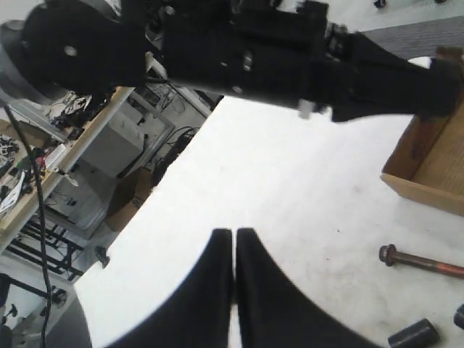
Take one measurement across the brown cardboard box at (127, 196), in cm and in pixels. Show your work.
True span ≈ 41.8 cm
Edges: (107, 224), (148, 170)
Span in pixels = √((148 - 107)² + (224 - 170)²) = 68 px
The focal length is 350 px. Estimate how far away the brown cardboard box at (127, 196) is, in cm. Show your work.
Depth = focal length × true span / span in pixels = 350 × 41.8 / 68 = 215.1 cm
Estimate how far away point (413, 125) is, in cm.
35.8
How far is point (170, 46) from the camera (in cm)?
21.7
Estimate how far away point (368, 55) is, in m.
0.211
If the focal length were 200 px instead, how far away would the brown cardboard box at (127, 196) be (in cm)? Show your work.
Depth = focal length × true span / span in pixels = 200 × 41.8 / 68 = 122.9 cm
